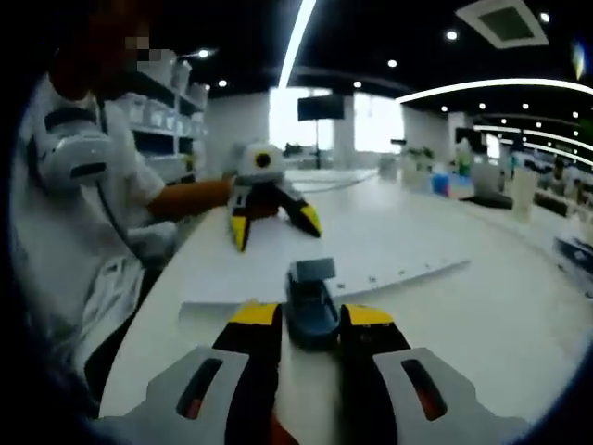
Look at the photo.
Question: Could you check if the dark blue punch seen at (309, 304) is closer to the camera than 0.06 metres? Write 1 for yes and 0 for no.
Answer: 0

Question: Compare the depth of the spot at pixel (427, 120) and the white paper seen at (371, 243). Which is farther?
Answer: the spot at pixel (427, 120)

Question: How big is the depth gap between the spot at pixel (312, 226) and the spot at pixel (170, 273)? Round it.
Answer: 0.1 metres

